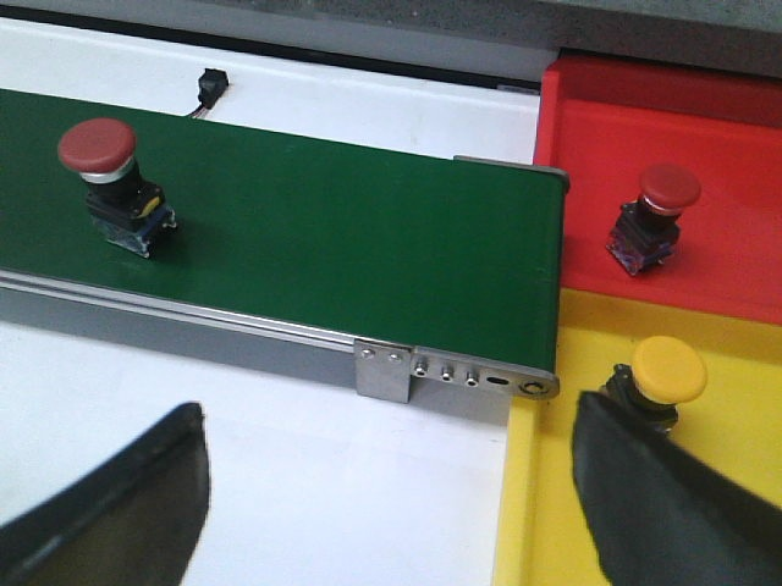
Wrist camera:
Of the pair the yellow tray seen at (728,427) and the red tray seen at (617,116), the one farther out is the red tray.
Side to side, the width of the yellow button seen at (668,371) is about 37 millimetres.
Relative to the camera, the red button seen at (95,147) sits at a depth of 310 millimetres.
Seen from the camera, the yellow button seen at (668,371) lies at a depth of 312 millimetres.
